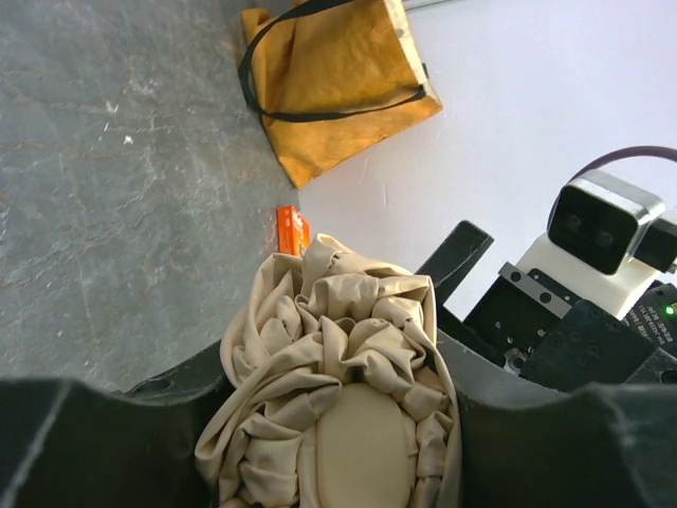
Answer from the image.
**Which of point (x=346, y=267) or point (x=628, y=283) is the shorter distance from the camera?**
point (x=346, y=267)

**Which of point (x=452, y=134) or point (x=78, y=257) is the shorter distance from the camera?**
point (x=78, y=257)

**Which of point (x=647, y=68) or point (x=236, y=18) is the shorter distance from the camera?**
point (x=236, y=18)

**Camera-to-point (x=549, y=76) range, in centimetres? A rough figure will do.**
77 centimeters

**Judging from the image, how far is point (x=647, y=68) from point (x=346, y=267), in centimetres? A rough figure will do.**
91 centimeters

